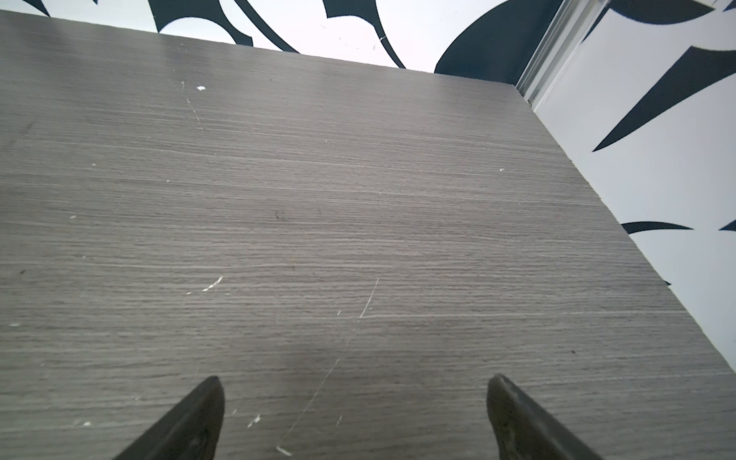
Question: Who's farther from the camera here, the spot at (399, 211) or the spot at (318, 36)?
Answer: spot at (318, 36)

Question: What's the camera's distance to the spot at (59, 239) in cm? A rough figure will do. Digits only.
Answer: 15

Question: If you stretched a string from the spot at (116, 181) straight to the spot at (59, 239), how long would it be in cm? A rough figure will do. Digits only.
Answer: 5

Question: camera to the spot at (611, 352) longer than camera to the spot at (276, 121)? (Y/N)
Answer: N.

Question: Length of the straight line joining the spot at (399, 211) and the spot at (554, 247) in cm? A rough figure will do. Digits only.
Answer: 13

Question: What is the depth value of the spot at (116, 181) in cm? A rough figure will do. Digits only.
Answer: 18

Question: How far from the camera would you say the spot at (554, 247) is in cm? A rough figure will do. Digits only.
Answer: 22

